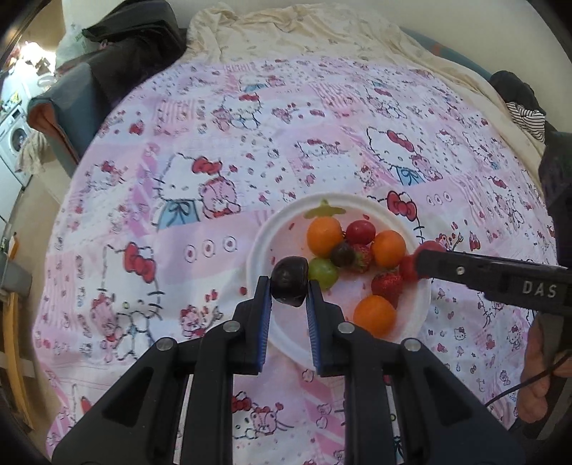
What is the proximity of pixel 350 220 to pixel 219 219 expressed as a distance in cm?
15.1

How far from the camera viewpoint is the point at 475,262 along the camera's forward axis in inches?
3.76

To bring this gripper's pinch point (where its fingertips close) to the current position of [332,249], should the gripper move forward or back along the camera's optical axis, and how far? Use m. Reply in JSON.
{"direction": "forward", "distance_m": 0.080}

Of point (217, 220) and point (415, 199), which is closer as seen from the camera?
point (217, 220)

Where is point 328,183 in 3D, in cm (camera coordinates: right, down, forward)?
(5.3, -5.9, 27.5)

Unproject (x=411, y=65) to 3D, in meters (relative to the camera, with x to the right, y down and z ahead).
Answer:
(0.547, -0.722, 0.652)

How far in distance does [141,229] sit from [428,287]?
325 millimetres

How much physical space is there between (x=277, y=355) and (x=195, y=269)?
11.7cm

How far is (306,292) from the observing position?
0.112 metres

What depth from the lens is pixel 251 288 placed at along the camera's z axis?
0.628 feet

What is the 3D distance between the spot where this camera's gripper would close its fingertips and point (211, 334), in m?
0.065

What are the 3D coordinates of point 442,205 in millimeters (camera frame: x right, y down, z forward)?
(229, -36, 267)

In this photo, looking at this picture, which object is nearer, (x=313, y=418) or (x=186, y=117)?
(x=313, y=418)

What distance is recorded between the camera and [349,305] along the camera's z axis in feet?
0.705

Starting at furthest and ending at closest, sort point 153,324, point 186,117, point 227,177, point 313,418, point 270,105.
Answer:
point 270,105, point 186,117, point 227,177, point 153,324, point 313,418

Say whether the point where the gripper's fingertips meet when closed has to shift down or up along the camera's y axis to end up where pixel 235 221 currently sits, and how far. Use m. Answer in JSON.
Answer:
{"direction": "up", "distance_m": 0.044}

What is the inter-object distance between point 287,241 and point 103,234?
221mm

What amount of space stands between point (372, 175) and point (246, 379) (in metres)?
0.282

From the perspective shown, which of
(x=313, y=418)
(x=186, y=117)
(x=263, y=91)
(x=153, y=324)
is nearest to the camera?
(x=313, y=418)

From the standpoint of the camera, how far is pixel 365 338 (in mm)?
70

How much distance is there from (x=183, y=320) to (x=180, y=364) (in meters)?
0.148

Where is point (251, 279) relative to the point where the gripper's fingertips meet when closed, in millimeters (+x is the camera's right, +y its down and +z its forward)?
(-33, 11, 66)

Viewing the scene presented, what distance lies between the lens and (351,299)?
0.716 feet

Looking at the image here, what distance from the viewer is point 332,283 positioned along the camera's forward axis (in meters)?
0.208

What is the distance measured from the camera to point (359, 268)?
0.702 ft

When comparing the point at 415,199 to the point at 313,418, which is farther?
the point at 415,199

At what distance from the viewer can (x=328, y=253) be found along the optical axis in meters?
0.214
